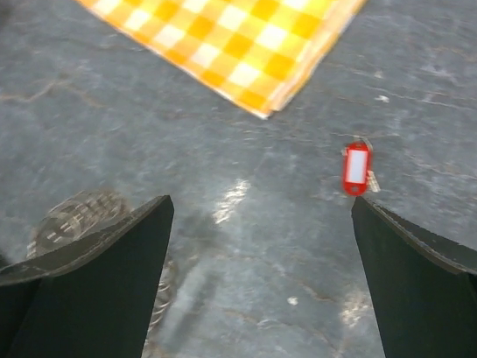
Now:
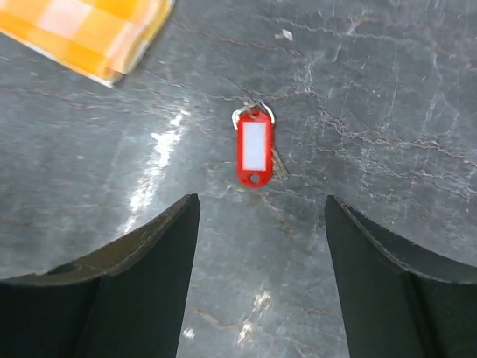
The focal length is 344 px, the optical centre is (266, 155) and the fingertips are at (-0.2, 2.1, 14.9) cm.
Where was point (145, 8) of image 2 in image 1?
[294, 75]
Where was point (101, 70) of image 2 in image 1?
[263, 107]
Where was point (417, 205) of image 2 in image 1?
[475, 221]
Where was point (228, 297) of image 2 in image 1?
[328, 275]
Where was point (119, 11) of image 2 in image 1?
[277, 75]
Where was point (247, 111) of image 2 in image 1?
[355, 142]
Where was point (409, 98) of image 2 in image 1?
[468, 145]
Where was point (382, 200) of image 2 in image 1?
[448, 214]
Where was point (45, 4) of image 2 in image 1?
[233, 68]
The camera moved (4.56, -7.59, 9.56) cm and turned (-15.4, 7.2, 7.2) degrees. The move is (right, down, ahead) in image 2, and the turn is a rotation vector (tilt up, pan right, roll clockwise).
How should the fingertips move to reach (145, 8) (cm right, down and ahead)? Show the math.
In image 1: (294, 75)
Lens distortion: small
With the camera's turn undone = (294, 75) rotated by (15.4, -7.2, -7.2) degrees = (234, -32)
Parallax in x = 234 − 145 = 89 px
Pixels from centre = 234 − 266 = -32 px
Depth = (focal length × move right − pixels from centre × move ahead) / parallax = (344 × 4.56 − (-32) × 9.56) / 89 = (1568.64 − (-305.92)) / 89 = 1874.56 / 89 = 21.1 cm
Right of the camera ≈ -7.5 cm
Down from the camera ≈ -9.2 cm
Offset = (right, down, depth) − fingertips = (-7.5, -9.2, 21.1) − (-0.2, 2.1, 14.9) = (-7.3, -11.3, 6.2) cm
Would the fingertips close on that exact spot? no
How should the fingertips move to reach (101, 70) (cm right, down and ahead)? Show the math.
In image 1: (263, 107)
Lens distortion: small
With the camera's turn undone = (263, 107) rotated by (15.4, -7.2, -7.2) degrees = (205, 9)
Parallax in x = 205 − 101 = 104 px
Pixels from centre = 205 − 266 = -61 px
Depth = (focal length × move right − pixels from centre × move ahead) / parallax = (344 × 4.56 − (-61) × 9.56) / 104 = (1568.64 − (-583.16)) / 104 = 2151.8 / 104 = 20.7 cm
Right of the camera ≈ -10.1 cm
Down from the camera ≈ -5.2 cm
Offset = (right, down, depth) − fingertips = (-10.1, -5.2, 20.7) − (-0.2, 2.1, 14.9) = (-9.9, -7.3, 5.8) cm
Would the fingertips close on that exact spot? no
